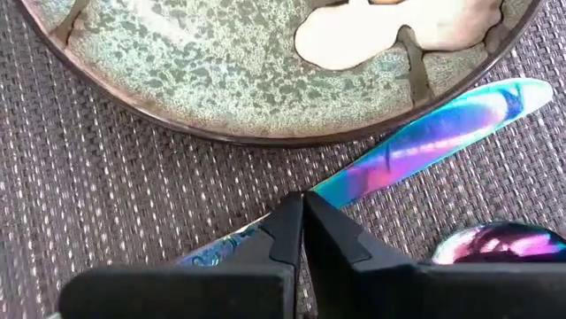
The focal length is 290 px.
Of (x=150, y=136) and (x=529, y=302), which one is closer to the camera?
(x=529, y=302)

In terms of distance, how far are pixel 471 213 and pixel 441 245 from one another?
1.9cm

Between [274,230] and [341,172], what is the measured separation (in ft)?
0.17

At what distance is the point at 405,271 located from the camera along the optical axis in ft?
0.12

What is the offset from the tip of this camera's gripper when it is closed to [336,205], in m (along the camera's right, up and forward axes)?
(0.011, 0.001, 0.005)

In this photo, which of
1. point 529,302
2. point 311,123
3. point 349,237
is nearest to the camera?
point 529,302

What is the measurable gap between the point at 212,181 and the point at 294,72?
0.183ft

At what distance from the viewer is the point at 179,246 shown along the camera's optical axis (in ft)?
0.38

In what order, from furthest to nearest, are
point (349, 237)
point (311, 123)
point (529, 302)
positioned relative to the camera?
point (311, 123)
point (349, 237)
point (529, 302)

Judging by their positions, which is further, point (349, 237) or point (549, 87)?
point (549, 87)

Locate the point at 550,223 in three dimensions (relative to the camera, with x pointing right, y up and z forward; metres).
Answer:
(0.108, -0.025, 0.115)

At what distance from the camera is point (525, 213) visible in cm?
11.5

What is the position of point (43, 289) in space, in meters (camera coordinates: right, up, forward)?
(-0.094, -0.051, 0.112)

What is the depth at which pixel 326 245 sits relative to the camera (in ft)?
0.24

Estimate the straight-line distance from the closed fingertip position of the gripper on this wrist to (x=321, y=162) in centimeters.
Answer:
2.1

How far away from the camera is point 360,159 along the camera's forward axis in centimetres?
11.6

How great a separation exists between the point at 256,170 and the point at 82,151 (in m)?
0.07

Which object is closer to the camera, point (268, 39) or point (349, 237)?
point (349, 237)

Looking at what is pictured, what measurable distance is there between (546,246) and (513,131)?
47 mm

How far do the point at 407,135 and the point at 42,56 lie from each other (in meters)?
0.16

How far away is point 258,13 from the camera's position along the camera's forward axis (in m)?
0.12

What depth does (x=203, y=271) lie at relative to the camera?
3.5 cm

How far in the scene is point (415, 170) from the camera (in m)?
0.12

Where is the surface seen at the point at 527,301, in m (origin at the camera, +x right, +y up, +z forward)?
(0.031, -0.018, 0.036)

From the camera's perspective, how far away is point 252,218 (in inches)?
4.59

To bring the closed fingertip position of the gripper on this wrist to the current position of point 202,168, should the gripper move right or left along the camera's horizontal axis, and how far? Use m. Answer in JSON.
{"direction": "left", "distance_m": 0.044}
